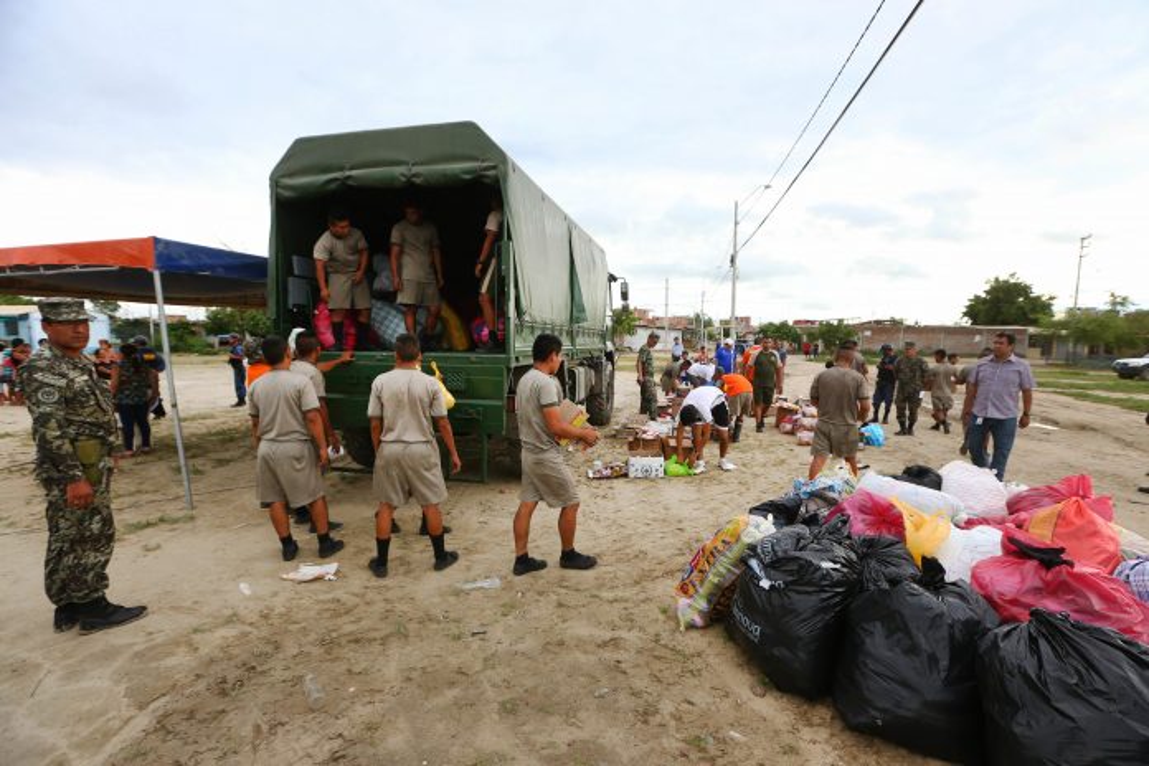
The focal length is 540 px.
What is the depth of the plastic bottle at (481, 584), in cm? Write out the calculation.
Edges: (460, 586), (501, 582)
True size ≈ 26.3 cm
Size in pixels = sqrt((501 - 460)^2 + (586 - 582)^2) = 41 px
Depth = focal length * true size / size in pixels = 540 * 26.3 / 41 = 346.4 cm
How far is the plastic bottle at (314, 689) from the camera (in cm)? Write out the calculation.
Edges: (307, 673), (319, 708)
True size ≈ 16.2 cm
Size in pixels = sqrt((319 - 307)^2 + (708 - 673)^2) = 37 px
Depth = focal length * true size / size in pixels = 540 * 16.2 / 37 = 236.4 cm
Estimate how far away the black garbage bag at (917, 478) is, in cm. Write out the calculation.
Edges: (897, 475), (941, 488)
True size ≈ 34.3 cm
Size in pixels = sqrt((941 - 897)^2 + (488 - 475)^2) = 46 px
Depth = focal length * true size / size in pixels = 540 * 34.3 / 46 = 402.7 cm
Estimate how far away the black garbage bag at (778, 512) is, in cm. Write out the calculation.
Edges: (749, 513), (802, 501)
True size ≈ 35.5 cm
Size in pixels = sqrt((802 - 749)^2 + (513 - 501)^2) = 54 px
Depth = focal length * true size / size in pixels = 540 * 35.5 / 54 = 355.0 cm
